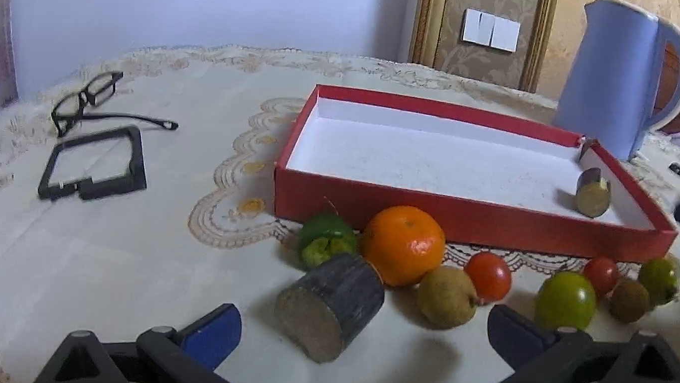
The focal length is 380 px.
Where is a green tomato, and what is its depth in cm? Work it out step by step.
Position in the image: (326, 235)
Opposite edges: (297, 247), (351, 228)
Apparent span = √((351 - 297)² + (247 - 228)²) = 57 px
Real span ≈ 2.9 cm
Depth = focal length · real span / apparent span = 380 · 2.9 / 57 = 19.3 cm
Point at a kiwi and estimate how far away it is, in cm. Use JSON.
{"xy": [446, 292], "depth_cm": 16.4}
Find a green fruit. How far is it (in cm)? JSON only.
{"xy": [566, 296], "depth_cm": 16.3}
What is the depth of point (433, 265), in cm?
18.2
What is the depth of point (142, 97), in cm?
38.1
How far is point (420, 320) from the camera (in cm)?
17.3
